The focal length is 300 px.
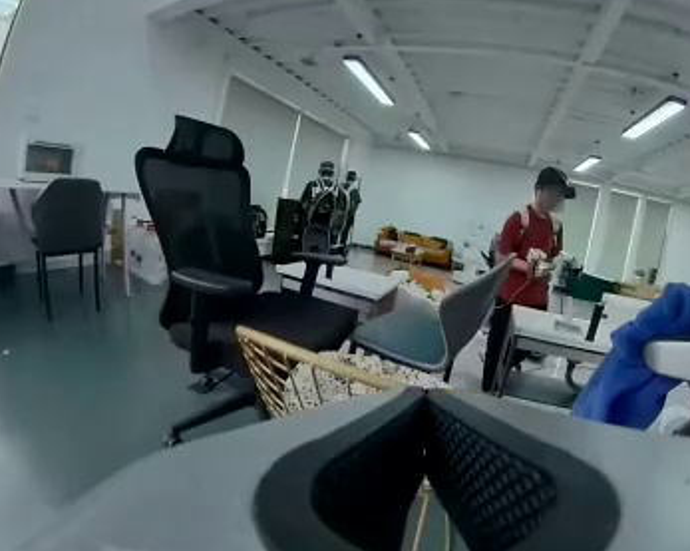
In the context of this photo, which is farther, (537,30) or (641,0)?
(537,30)

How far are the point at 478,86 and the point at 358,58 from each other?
1.512m

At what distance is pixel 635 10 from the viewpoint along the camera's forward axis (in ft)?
3.011

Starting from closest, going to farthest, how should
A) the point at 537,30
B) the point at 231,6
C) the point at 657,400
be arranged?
the point at 657,400, the point at 537,30, the point at 231,6

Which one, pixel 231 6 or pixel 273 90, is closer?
pixel 231 6

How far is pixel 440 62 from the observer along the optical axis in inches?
102.51

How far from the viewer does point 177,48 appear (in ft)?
8.175

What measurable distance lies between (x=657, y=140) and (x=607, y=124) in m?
0.827

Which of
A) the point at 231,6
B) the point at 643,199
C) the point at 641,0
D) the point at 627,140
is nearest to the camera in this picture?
the point at 641,0

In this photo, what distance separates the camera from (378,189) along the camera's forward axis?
16.157 feet

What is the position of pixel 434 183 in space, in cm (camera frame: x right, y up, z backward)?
(139.1, 146.2, -448.5)

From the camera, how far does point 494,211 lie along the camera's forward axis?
161.94 inches

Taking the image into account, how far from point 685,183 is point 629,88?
11.303 feet

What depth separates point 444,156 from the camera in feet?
14.290

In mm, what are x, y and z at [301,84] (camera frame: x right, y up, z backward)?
(-767, 2829, -4090)

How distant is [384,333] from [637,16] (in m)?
2.579

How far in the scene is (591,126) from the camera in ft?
9.260

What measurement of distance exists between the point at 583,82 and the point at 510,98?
1.006 m

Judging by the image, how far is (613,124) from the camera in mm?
2515

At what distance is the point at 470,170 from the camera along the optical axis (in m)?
4.199

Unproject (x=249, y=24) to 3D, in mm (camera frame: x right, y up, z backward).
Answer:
(-1139, 2557, -2588)

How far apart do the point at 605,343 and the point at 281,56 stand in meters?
4.290
